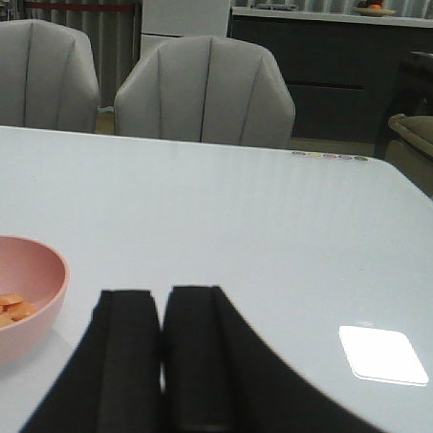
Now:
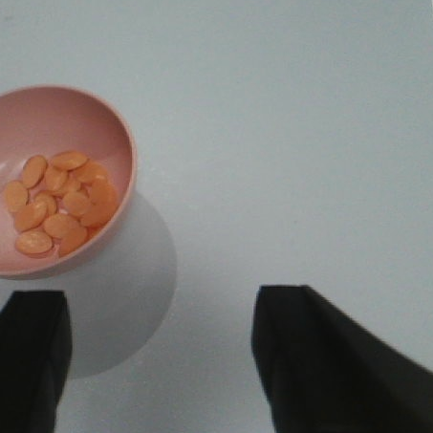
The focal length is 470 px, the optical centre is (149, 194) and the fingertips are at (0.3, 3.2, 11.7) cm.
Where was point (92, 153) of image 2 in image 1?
[27, 296]
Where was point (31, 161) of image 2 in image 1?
out of view
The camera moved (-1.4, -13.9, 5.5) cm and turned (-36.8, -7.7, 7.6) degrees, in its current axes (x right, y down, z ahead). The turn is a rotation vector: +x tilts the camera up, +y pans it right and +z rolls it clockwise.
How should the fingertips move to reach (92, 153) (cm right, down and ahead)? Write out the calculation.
Same point in image 1: (27, 296)
Lens distortion: small
Without the rotation = (27, 296) rotated by (36.8, 7.7, -7.6) degrees = (83, -6)
Shift in y = -6 - 153 = -159 px
Pixels from centre = -6 - 194 = -200 px
Depth = (focal length * move down - pixels from centre * move ahead) / shift = (470 * (-13.9) - (-200) * 5.5) / (-159) = (-6533 - (-1100)) / (-159) = -5433 / (-159) = 34.2 cm
Right of the camera = (x - centre x) * depth / focal length = (92 - 149) * 34.2 / 470 = -4.1 cm
Down from the camera = (y - centre y) * depth / focal length = (153 - 194) * 34.2 / 470 = -3.0 cm
From the fingertips = (right, down, depth) - fingertips = (-4.1, -3.0, 34.2) - (0.3, 3.2, 11.7) = (-4.4, -6.2, 22.5) cm
Is that point where the fingertips would close? no
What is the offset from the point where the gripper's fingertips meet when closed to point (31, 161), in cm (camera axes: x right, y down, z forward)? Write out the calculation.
Same point in image 1: out of view, so can't triangulate
Estimated depth: about 34.1 cm
Right of the camera = (x - centre x) * depth / focal length = (31 - 149) * 34.1 / 470 = -8.6 cm
Down from the camera = (y - centre y) * depth / focal length = (161 - 194) * 34.1 / 470 = -2.4 cm
From the fingertips = (right, down, depth) - fingertips = (-8.6, -2.4, 34.1) - (0.3, 3.2, 11.7) = (-8.9, -5.6, 22.4) cm
Is that point where the fingertips would close? no
